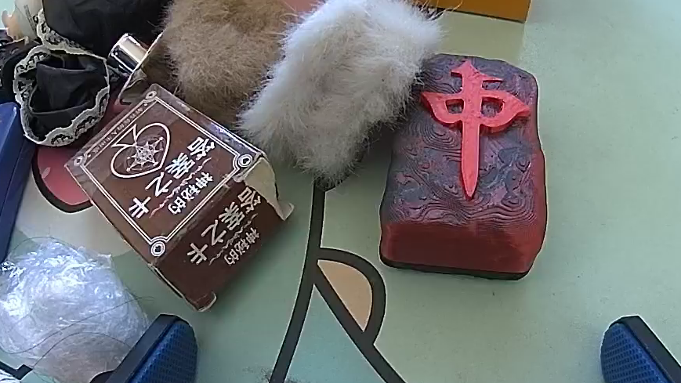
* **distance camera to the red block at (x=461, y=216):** 10.4 cm
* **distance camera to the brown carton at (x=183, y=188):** 11.1 cm
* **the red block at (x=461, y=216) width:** 3.7 cm
